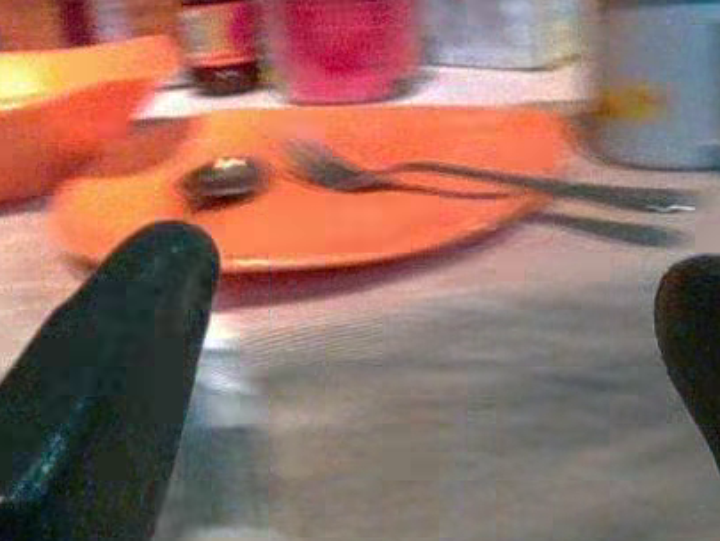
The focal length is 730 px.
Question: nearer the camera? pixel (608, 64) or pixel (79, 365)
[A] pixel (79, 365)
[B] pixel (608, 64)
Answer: [A]

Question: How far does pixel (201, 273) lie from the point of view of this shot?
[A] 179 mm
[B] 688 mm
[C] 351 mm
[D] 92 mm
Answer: [D]

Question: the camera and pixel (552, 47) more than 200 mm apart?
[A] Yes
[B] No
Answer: [A]

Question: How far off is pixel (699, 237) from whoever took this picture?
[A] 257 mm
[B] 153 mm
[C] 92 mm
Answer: [A]

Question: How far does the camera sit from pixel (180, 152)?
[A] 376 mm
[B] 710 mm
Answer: [A]

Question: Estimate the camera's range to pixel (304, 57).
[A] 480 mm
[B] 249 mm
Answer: [A]

